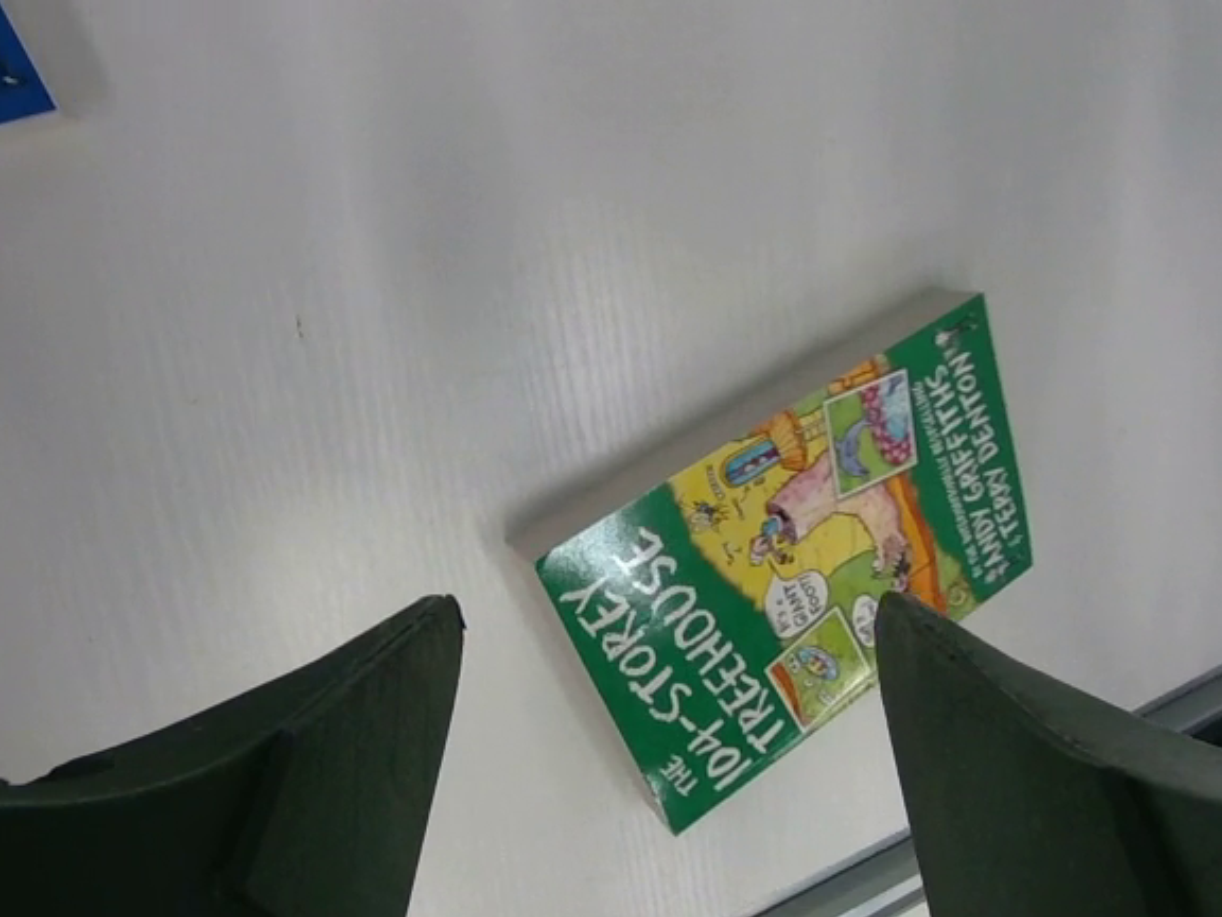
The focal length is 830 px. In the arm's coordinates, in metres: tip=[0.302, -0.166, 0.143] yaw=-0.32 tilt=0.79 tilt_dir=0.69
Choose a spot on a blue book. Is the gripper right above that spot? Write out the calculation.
Blue book: at (9, 94)
Going straight down, the gripper lands at: (474, 490)
Offset right in the picture ≈ -0.100 m
Offset up in the picture ≈ 0.099 m
Picture right, in the arm's axes = (cos(yaw), sin(yaw)) = (cos(-0.32), sin(-0.32)) = (0.949, -0.315)
Picture up, in the arm's axes = (-sin(yaw), cos(yaw)) = (0.315, 0.949)
Move = offset right × picture right + offset up × picture up = -0.100 × (0.949, -0.315) + 0.099 × (0.315, 0.949) = (-0.064, 0.125) m
New position = tip + move = (0.302, -0.166) + (-0.064, 0.125) = (0.238, -0.041) m
Length of the move = √((-0.064)² + 0.125²) = 0.140 m
Lined up (within 0.02 m)? 0.140 ≥ 0.02, so no
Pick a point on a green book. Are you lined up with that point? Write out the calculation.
Green book: at (718, 578)
Going straight down, the gripper lands at: (474, 490)
Offset right in the picture ≈ 0.079 m
Offset up in the picture ≈ -0.035 m
Picture right, in the arm's axes = (cos(yaw), sin(yaw)) = (cos(-0.32), sin(-0.32)) = (0.949, -0.315)
Picture up, in the arm's axes = (-sin(yaw), cos(yaw)) = (0.315, 0.949)
Move = offset right × picture right + offset up × picture up = 0.079 × (0.949, -0.315) + (-0.035) × (0.315, 0.949) = (0.064, -0.058) m
New position = tip + move = (0.302, -0.166) + (0.064, -0.058) = (0.366, -0.224) m
Length of the move = √(0.064² + (-0.058)²) = 0.086 m
Lined up (within 0.02 m)? 0.086 ≥ 0.02, so no
